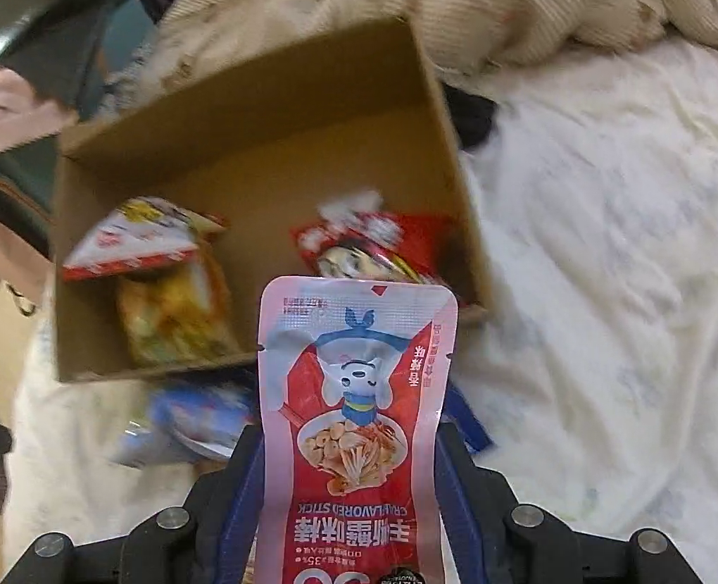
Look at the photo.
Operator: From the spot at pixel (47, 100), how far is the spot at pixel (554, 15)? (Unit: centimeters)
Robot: Approximately 67.9 cm
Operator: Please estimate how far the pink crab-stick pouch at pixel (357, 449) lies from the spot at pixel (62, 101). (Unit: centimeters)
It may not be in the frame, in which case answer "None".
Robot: Approximately 66.6 cm
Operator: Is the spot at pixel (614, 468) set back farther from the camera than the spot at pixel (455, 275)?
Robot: Nope
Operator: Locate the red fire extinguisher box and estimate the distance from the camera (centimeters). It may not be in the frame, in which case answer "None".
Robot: None
